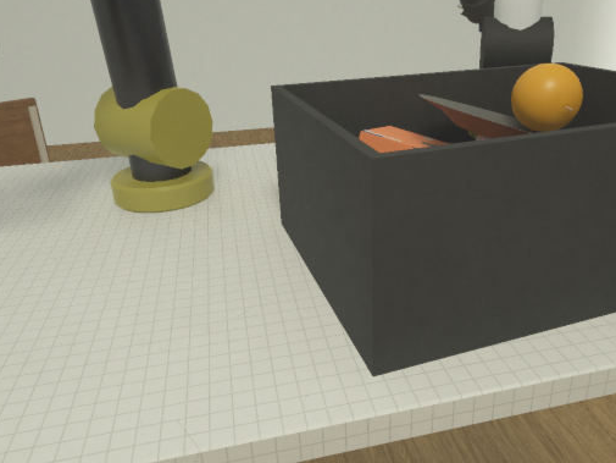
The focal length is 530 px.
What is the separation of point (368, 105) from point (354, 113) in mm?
20

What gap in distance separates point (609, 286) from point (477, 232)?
0.155 meters

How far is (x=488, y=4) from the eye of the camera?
1028 mm

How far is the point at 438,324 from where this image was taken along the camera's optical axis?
1.300 feet

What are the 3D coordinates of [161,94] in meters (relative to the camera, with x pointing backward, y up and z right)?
(-0.669, 0.172, -0.182)

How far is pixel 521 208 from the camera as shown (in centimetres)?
37.5

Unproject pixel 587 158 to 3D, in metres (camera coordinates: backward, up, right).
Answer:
(-0.374, 0.054, 0.207)

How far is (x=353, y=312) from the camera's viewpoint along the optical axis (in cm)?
42.1

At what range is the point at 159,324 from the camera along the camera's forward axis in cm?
47.9

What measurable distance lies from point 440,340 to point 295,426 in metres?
0.127

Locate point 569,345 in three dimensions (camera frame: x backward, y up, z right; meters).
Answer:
(-0.415, -0.091, 0.210)

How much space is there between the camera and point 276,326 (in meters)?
0.464

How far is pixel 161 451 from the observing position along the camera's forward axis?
35.1cm

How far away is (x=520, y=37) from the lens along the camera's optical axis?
0.690m

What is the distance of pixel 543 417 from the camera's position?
5.187 feet
